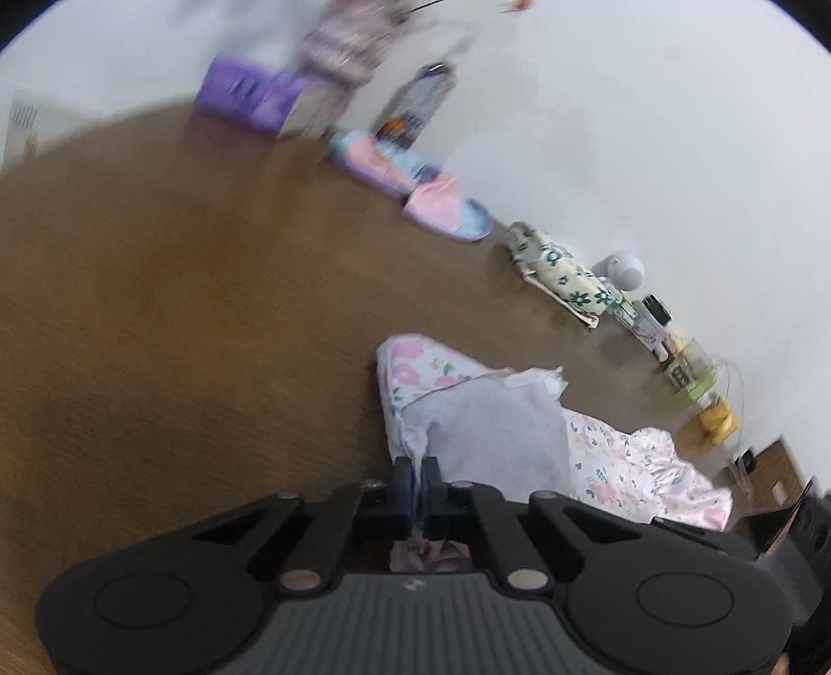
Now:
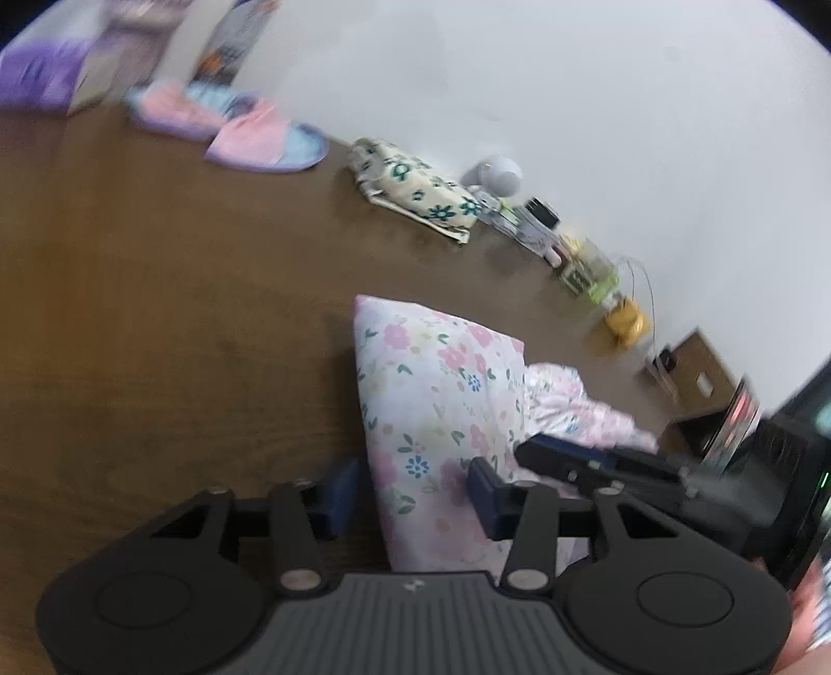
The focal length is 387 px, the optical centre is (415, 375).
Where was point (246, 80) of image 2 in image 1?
[422, 148]
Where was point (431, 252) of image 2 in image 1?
[565, 332]
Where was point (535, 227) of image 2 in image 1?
[649, 321]
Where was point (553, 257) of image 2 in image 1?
[661, 352]
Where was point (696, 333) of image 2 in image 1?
[779, 441]
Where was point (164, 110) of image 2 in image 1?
[366, 161]
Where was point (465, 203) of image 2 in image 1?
[599, 293]
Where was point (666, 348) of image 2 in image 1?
[749, 450]
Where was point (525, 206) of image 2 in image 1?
[643, 302]
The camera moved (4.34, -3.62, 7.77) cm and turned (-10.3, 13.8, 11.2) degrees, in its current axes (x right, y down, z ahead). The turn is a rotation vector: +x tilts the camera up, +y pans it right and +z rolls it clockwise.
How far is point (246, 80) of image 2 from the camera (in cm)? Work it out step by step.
In image 1: (422, 148)
Lens distortion: too large to triangulate
Depth by eye ≈ 42.2 cm
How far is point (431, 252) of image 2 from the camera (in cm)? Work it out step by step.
In image 1: (565, 332)
Lens distortion: too large to triangulate
Depth by eye ≈ 41.4 cm
